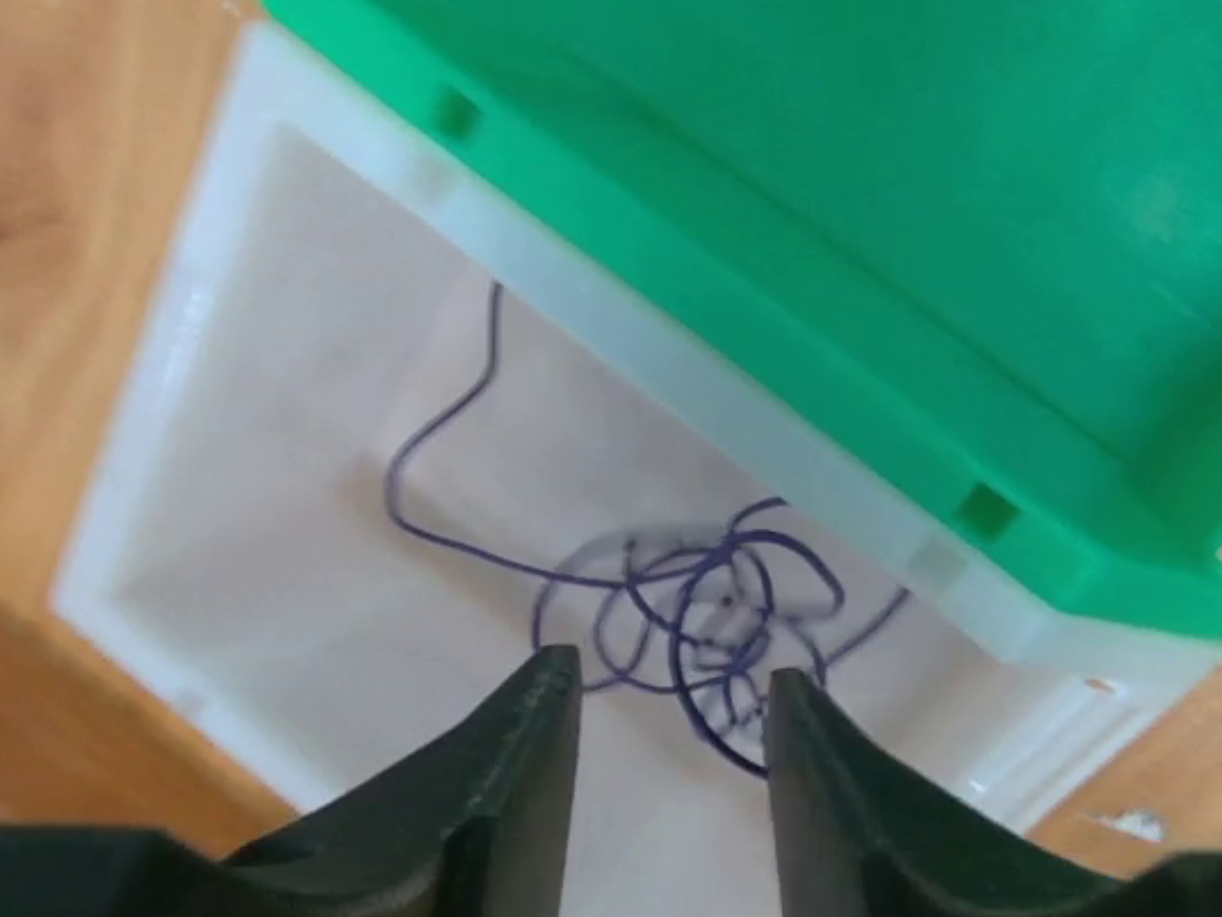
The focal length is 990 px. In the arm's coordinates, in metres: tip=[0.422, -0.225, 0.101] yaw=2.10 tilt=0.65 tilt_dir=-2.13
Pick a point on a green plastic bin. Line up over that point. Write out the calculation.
Green plastic bin: pixel (1145, 256)
Going straight down, the gripper lands at: (794, 544)
Gap right in the image ≈ 0.063 m
Gap up in the image ≈ 0.063 m
Image right, in the arm's axes = (cos(yaw), sin(yaw)) = (cos(2.10), sin(2.10)) = (-0.505, 0.863)
Image up, in the arm's axes = (-sin(yaw), cos(yaw)) = (-0.863, -0.505)
Move = gap right * image right + gap up * image up = 0.063 * (-0.505, 0.863) + 0.063 * (-0.863, -0.505) = (-0.086, 0.023) m
Target = tip + move = (0.422, -0.225) + (-0.086, 0.023) = (0.336, -0.202) m
Distance to move = sqrt((-0.086)^2 + 0.023^2) = 0.089 m
Lined up before moving (within 0.02 m)? 0.089 >= 0.02, so no
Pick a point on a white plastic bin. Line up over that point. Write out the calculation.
White plastic bin: pixel (313, 633)
Going straight down, the gripper lands at: (794, 544)
Gap right in the image ≈ -0.091 m
Gap up in the image ≈ -0.016 m
Image right, in the arm's axes = (cos(yaw), sin(yaw)) = (cos(2.10), sin(2.10)) = (-0.505, 0.863)
Image up, in the arm's axes = (-sin(yaw), cos(yaw)) = (-0.863, -0.505)
Move = gap right * image right + gap up * image up = -0.091 * (-0.505, 0.863) + (-0.016) * (-0.863, -0.505) = (0.060, -0.070) m
Target = tip + move = (0.422, -0.225) + (0.060, -0.070) = (0.482, -0.295) m
Distance to move = sqrt(0.060^2 + (-0.070)^2) = 0.092 m
Lined up before moving (within 0.02 m)? 0.092 >= 0.02, so no
